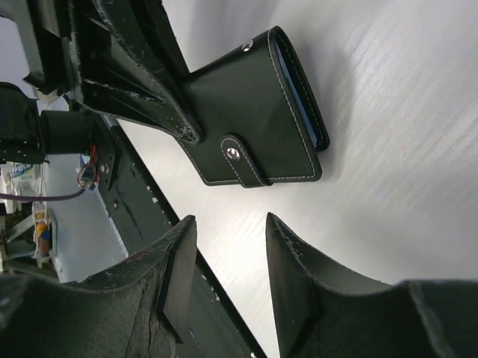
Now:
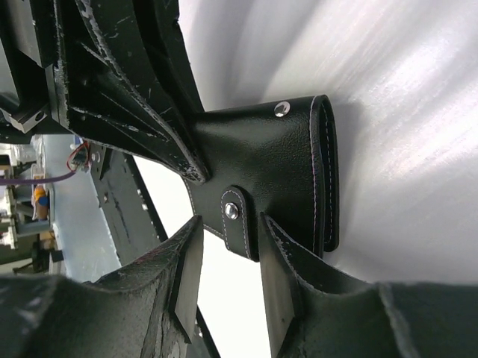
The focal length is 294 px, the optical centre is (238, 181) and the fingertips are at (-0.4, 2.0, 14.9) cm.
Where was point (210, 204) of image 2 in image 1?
[212, 160]
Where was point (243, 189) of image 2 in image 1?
[236, 134]
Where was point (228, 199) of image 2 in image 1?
[227, 146]
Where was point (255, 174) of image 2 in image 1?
[242, 118]
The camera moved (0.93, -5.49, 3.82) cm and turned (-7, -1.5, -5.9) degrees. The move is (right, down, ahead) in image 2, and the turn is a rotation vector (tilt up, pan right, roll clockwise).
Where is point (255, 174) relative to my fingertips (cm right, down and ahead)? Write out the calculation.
Match in image 1: (242, 118)
Lens distortion: small
Without the rotation = (242, 118) rotated by (7, 1.5, 5.9) degrees = (259, 80)
Shift in y = 80 - 174 = -94 px
Pixels from centre = 80 - 181 = -101 px
Depth = (focal length * move down - pixels from centre * move ahead) / shift = (294 * (-5.49) - (-101) * 3.82) / (-94) = (-1614.06 - (-385.82)) / (-94) = -1228.24 / (-94) = 13.1 cm
Right of the camera = (x - centre x) * depth / focal length = (255 - 238) * 13.1 / 294 = 0.8 cm
Down from the camera = (y - centre y) * depth / focal length = (174 - 181) * 13.1 / 294 = -0.3 cm
From the fingertips = (right, down, depth) - fingertips = (0.8, -0.3, 13.1) - (-0.4, 2.0, 14.9) = (1.2, -2.3, -1.8) cm
Would closing now pinch that exact spot? no
